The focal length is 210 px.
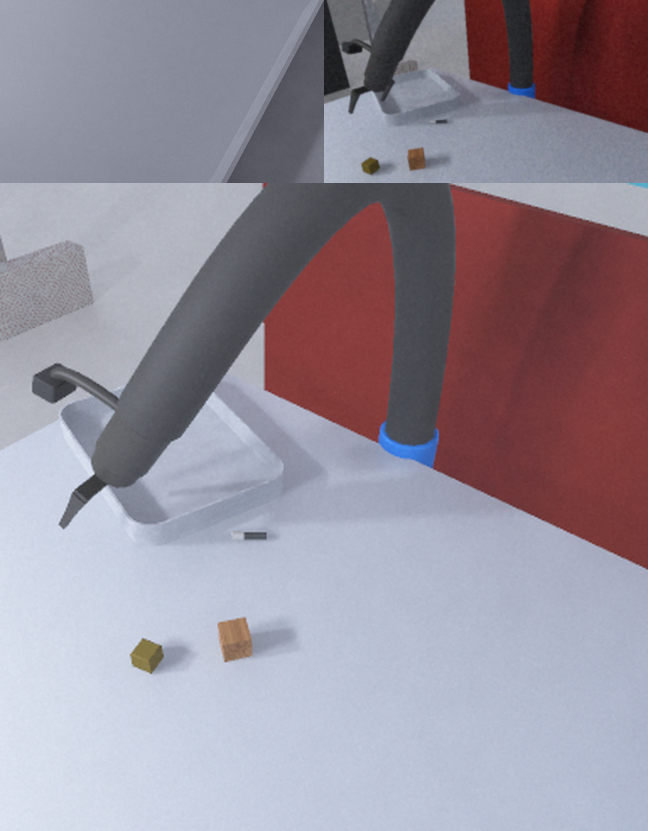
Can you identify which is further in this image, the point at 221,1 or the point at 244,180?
the point at 221,1

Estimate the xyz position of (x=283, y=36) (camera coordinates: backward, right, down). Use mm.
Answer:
(-201, 115, -52)

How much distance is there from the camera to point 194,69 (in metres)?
0.200

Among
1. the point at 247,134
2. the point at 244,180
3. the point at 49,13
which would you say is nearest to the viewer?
the point at 247,134

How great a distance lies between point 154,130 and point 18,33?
0.185 m

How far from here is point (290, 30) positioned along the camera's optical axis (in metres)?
0.202

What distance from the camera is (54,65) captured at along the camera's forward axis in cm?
21.4

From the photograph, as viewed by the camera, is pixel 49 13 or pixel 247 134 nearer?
pixel 247 134

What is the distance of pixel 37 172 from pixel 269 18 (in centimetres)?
26.4

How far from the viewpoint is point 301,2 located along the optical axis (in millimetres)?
209

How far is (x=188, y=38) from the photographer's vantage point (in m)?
0.209

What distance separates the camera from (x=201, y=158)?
0.178 m

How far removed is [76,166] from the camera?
0.185 metres

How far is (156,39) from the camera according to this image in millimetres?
212

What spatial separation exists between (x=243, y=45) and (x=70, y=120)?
0.588ft

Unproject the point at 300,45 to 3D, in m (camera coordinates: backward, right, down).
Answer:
(-0.194, 0.127, -0.043)

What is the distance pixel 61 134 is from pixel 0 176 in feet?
0.216

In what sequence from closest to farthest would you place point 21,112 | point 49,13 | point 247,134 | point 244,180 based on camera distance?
1. point 247,134
2. point 244,180
3. point 21,112
4. point 49,13

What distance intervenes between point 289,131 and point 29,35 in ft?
0.897

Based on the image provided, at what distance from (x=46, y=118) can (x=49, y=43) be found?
0.266 feet

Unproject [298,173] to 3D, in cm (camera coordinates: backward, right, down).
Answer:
(-16.7, 10.8, 6.5)

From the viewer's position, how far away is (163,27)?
0.215m
